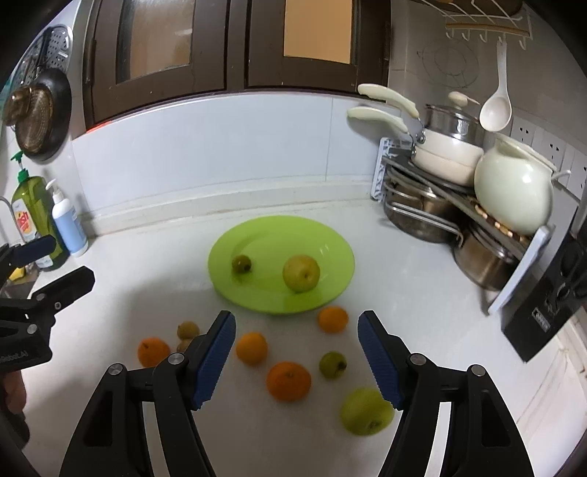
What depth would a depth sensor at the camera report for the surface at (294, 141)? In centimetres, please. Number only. 43.5
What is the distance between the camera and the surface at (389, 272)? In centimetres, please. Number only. 34.4
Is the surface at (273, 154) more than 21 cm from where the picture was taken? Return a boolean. True
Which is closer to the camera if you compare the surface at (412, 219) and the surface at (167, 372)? surface at (167, 372)
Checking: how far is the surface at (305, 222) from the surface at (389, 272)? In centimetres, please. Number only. 17.5
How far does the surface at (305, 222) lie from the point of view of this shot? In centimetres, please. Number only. 41.3
